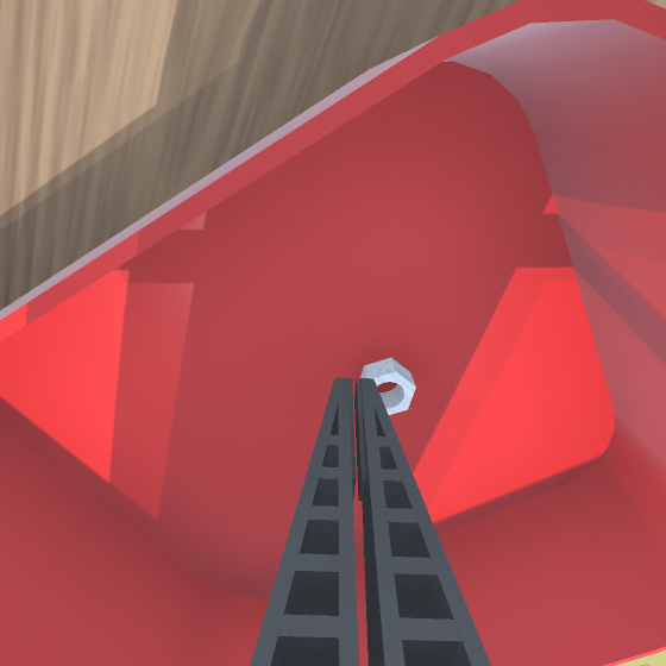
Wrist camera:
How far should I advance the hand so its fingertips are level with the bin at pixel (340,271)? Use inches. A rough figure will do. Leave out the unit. 1
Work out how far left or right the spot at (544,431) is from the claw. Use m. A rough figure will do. 0.07 right
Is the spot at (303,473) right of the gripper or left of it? left
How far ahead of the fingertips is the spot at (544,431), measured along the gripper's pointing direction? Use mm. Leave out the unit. 23
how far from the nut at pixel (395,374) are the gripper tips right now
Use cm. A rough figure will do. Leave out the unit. 2
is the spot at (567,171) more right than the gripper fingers yes
